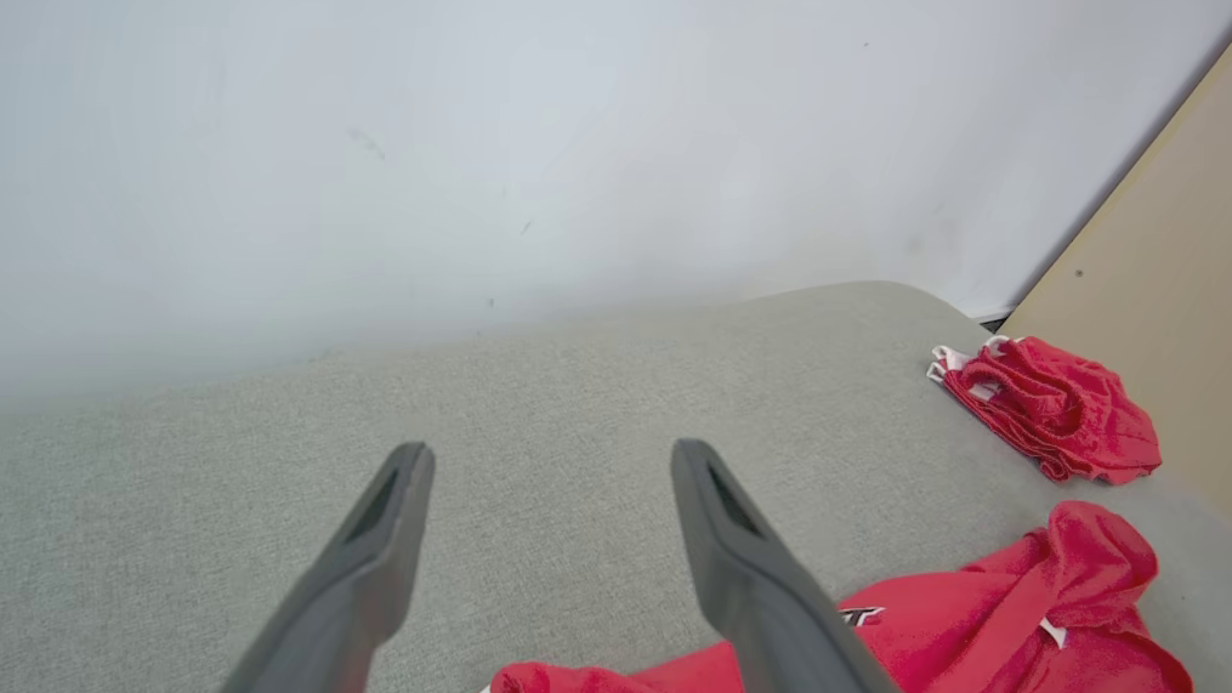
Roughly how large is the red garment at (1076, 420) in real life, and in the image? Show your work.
True size ~ 15.9 cm
Edge pixels: (985, 344), (1140, 475)
Size in pixels = sqrt((1140 - 985)**2 + (475 - 344)**2) = 203 px
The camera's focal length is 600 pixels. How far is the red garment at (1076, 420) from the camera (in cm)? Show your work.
Distance from the camera = focal length * true size / size in pixels = 600 * 15.9 / 203 = 47.0 cm
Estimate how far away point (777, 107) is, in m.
0.653
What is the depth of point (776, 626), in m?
0.069
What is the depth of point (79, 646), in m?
0.241
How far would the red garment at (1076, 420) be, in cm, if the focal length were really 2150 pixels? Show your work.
Distance from the camera = focal length * true size / size in pixels = 2150 * 15.9 / 203 = 168.4 cm
